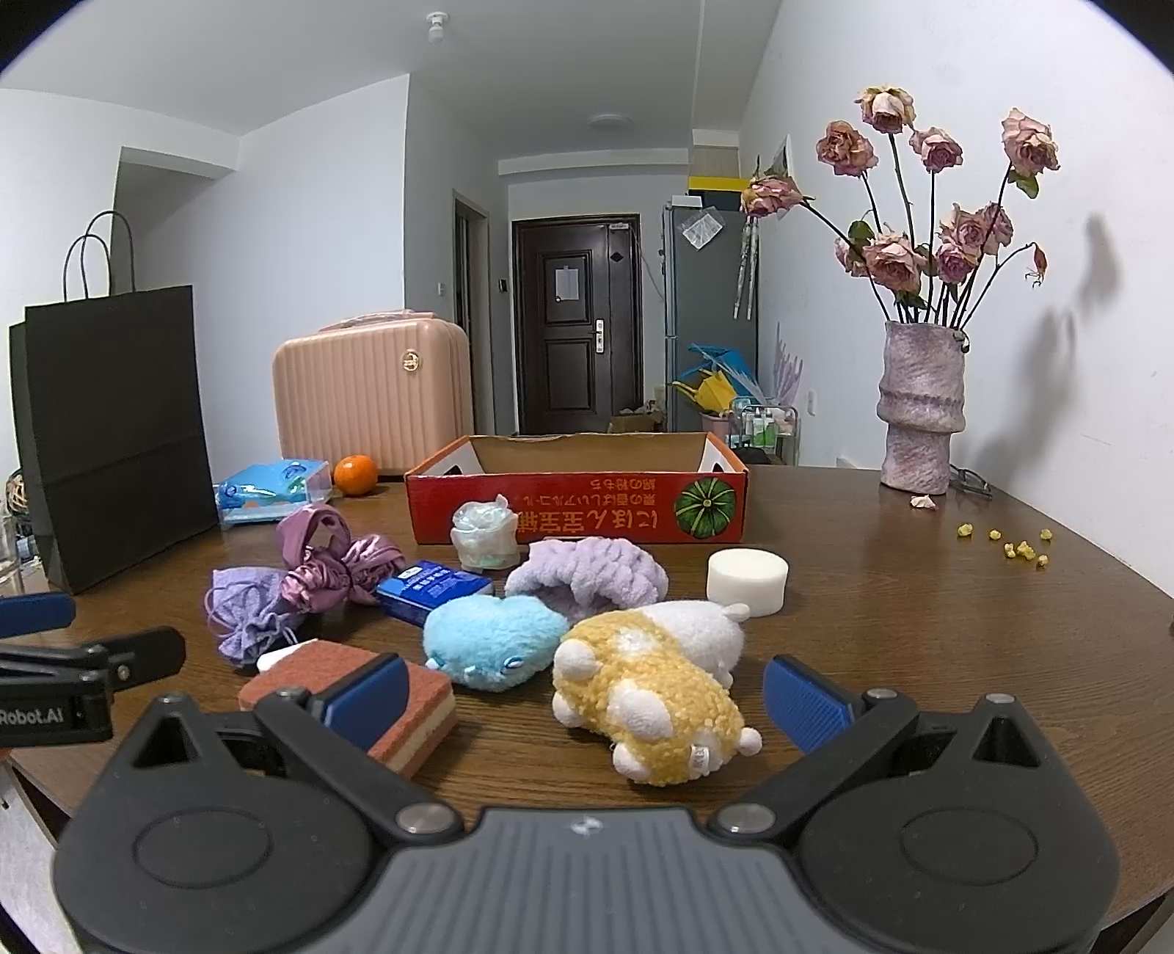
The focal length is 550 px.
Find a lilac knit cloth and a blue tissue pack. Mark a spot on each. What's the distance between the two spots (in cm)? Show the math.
Lilac knit cloth: pixel (596, 574), depth ≈ 34.1 cm
Blue tissue pack: pixel (409, 594), depth ≈ 37.2 cm
Offset across the image ≈ 13.3 cm
Depth offset = 37.2 − 34.1 = 3.1 cm
Total distance = √(offset across the image² + depth offset²) = √(13.3² + 3.1²) = 13.7 cm
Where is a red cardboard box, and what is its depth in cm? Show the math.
Position in the image: (646, 488)
Opposite edges: (406, 489), (745, 488)
Span in pixels = √((745 − 406)² + (489 − 488)²) = 339 px
Real span ≈ 32.2 cm
Distance from the camera = focal length × real span / span in pixels = 550 × 32.2 / 339 = 52.2 cm
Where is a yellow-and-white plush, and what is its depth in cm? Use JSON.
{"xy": [625, 680], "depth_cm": 23.5}
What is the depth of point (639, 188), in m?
4.186
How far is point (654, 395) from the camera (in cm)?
488.5
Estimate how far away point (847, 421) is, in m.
1.549
